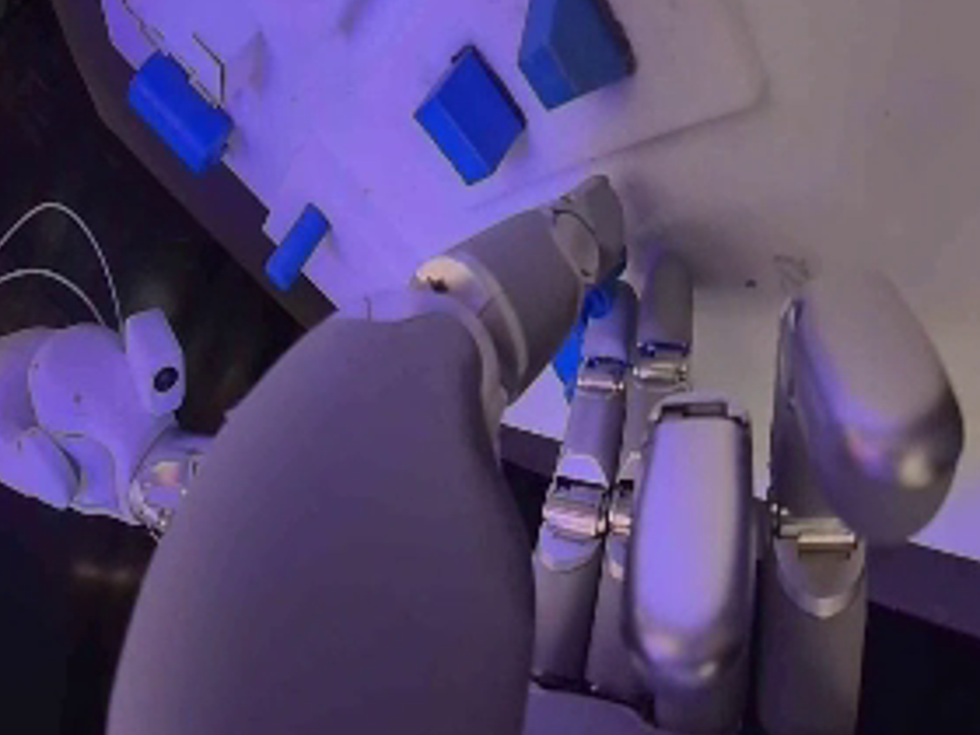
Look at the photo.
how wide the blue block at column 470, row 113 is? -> roughly 2 cm
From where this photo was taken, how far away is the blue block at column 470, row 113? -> That's 11 cm.
